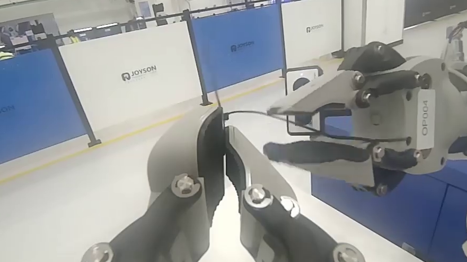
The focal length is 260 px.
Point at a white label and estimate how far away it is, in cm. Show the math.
Location: (427, 96)
Opposite edges: (424, 148), (427, 89)
Apparent size = √((427 − 424)² + (148 − 89)²) = 59 px
Actual size ≈ 4.4 cm
Depth = focal length × actual size ÷ apparent size = 260 × 4.4 ÷ 59 = 19.4 cm
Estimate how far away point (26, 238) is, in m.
1.64
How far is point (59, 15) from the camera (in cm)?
593.6
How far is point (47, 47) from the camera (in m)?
2.35
